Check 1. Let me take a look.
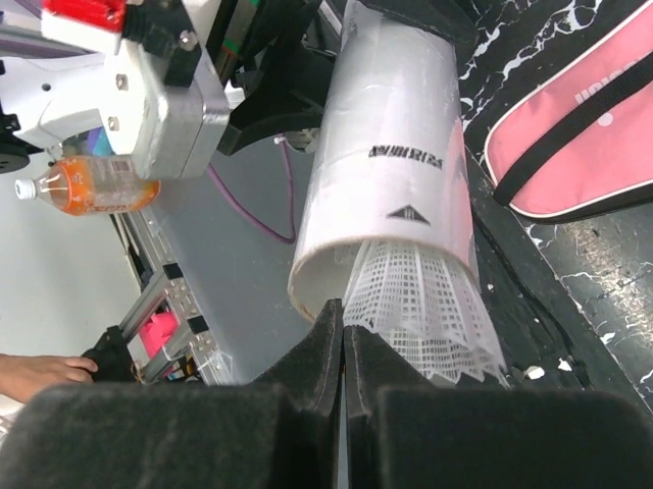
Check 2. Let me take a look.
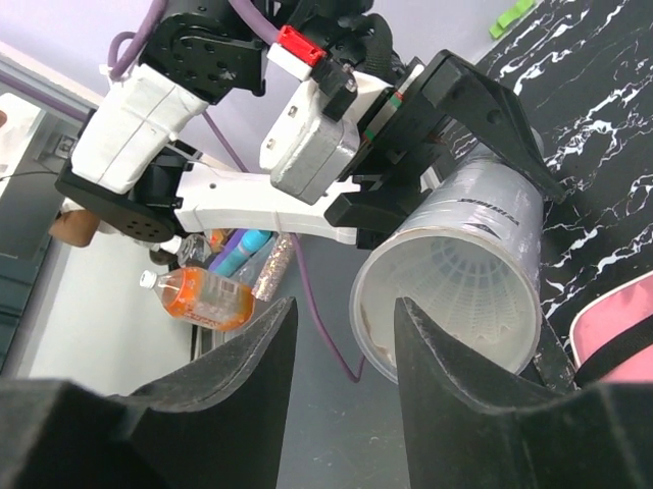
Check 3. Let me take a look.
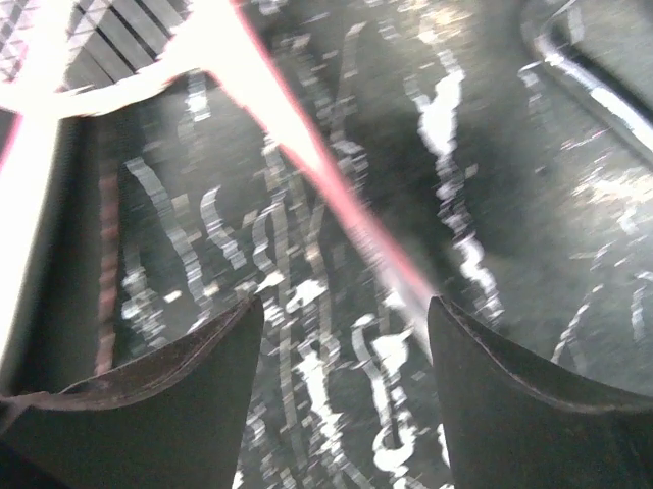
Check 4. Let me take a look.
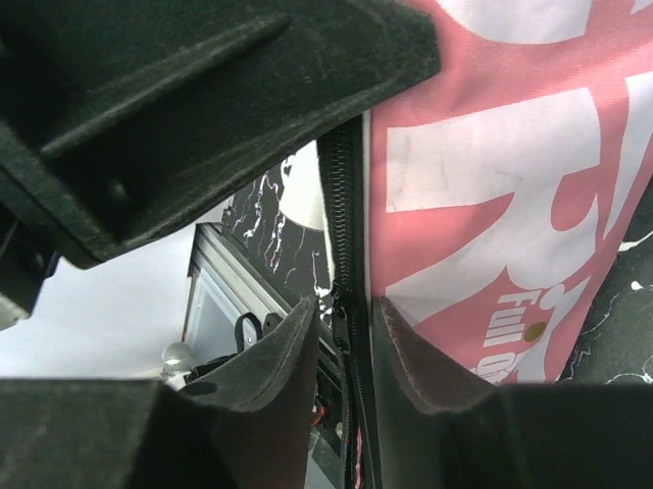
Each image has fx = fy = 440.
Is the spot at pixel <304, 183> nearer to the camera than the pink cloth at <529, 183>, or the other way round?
The pink cloth at <529, 183>

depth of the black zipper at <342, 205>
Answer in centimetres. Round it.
12 cm

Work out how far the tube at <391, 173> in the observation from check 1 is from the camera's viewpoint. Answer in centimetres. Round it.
14 cm

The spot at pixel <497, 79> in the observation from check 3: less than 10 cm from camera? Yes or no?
No

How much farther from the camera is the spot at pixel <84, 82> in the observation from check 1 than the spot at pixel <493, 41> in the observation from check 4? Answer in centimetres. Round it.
28 cm

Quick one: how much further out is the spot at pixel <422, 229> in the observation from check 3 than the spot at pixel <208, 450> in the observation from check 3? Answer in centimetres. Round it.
8 cm

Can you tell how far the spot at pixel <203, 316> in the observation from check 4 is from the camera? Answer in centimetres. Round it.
72 cm

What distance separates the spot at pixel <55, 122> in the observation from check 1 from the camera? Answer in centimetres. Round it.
39 cm

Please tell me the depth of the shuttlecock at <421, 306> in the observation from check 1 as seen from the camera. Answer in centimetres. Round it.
12 cm

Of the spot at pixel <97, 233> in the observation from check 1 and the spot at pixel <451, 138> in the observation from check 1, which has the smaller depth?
The spot at pixel <451, 138> in the observation from check 1

